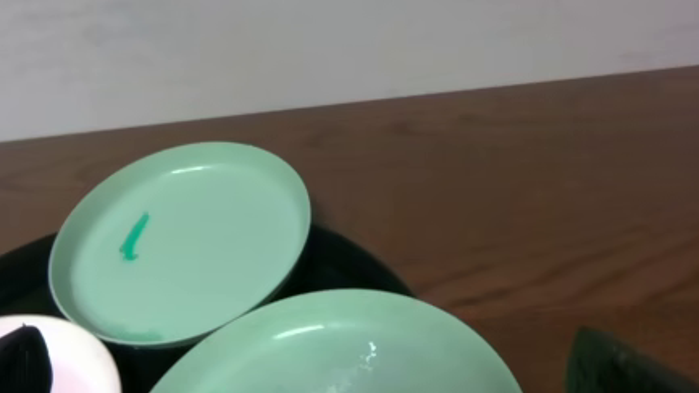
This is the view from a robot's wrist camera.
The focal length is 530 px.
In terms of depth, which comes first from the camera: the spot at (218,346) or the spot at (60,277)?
spot at (218,346)

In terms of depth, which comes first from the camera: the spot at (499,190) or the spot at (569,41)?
spot at (499,190)

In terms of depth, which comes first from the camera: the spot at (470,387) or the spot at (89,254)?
spot at (470,387)

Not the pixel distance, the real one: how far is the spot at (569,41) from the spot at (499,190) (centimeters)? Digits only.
26.0

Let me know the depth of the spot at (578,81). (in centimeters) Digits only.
62.0

